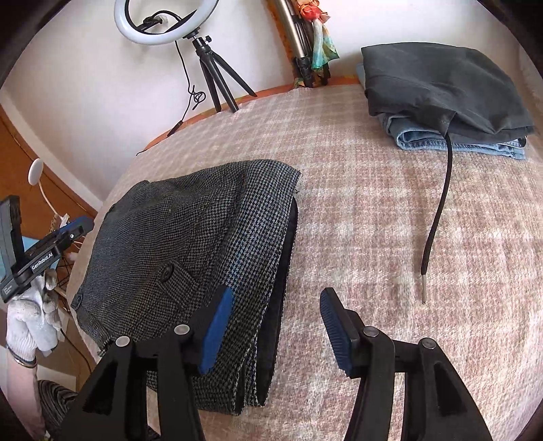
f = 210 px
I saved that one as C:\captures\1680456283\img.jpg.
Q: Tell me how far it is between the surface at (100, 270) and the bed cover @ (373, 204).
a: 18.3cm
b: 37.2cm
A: b
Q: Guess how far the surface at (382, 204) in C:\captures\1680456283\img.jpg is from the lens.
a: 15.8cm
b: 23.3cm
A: a
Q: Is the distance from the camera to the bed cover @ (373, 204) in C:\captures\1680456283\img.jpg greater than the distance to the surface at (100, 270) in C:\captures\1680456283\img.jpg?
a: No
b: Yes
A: a
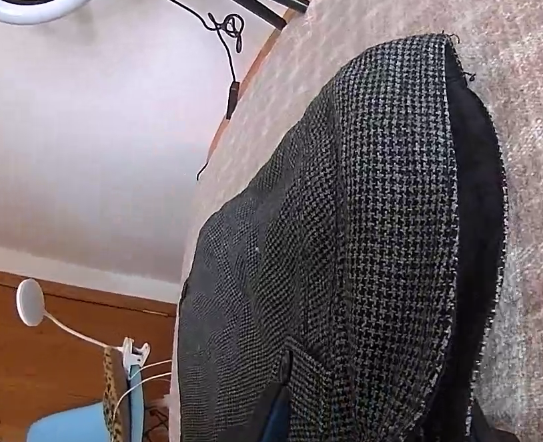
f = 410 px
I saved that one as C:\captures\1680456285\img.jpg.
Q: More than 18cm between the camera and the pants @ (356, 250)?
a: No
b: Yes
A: a
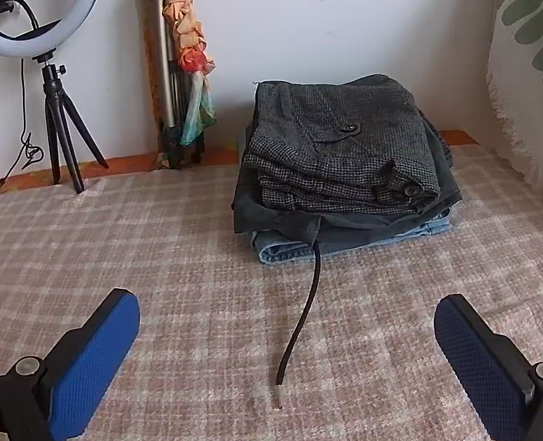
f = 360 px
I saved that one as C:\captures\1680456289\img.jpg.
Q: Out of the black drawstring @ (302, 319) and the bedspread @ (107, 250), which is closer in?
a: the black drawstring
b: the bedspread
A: a
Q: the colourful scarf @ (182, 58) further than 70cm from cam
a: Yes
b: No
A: b
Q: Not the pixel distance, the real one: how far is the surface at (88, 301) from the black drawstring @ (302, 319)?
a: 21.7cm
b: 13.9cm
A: a
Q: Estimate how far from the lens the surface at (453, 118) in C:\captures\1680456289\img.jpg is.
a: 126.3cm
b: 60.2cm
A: b
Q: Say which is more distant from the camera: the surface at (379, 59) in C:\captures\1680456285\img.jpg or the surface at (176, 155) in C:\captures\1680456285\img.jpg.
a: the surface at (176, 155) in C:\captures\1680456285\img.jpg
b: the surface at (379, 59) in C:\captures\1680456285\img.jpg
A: a
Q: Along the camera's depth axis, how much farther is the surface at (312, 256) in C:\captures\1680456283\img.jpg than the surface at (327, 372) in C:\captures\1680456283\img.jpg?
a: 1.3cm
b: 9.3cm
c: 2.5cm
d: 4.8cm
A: d
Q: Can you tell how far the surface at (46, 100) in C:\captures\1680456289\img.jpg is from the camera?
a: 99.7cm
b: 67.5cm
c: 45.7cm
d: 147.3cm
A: c
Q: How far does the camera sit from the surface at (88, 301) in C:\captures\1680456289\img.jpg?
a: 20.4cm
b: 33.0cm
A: b
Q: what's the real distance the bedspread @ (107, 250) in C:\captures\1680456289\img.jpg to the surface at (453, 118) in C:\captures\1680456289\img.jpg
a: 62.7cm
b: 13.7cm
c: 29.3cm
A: a
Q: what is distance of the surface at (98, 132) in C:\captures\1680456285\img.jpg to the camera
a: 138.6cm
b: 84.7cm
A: b
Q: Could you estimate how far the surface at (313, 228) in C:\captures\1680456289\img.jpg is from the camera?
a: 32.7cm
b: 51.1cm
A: a
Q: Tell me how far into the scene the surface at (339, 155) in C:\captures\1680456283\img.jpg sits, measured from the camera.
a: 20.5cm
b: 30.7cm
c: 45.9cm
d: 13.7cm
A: a
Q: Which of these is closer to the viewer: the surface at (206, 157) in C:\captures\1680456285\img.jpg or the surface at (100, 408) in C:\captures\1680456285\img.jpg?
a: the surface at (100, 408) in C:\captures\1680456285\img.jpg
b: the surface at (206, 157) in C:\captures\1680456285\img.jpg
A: b
